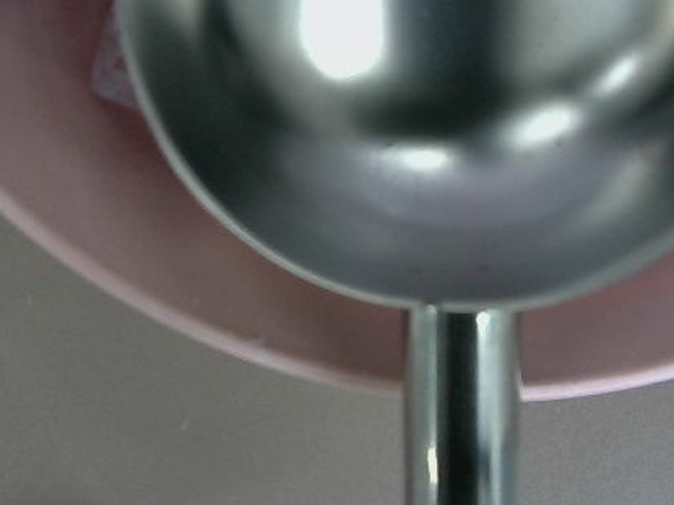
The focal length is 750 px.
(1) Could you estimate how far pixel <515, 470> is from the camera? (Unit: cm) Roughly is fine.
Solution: 10
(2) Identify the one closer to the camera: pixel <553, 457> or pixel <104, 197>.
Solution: pixel <104, 197>
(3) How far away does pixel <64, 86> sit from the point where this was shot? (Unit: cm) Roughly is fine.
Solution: 13
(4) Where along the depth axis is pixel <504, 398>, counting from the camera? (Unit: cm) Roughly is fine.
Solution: 10
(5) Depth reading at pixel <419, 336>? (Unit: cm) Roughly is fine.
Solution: 11
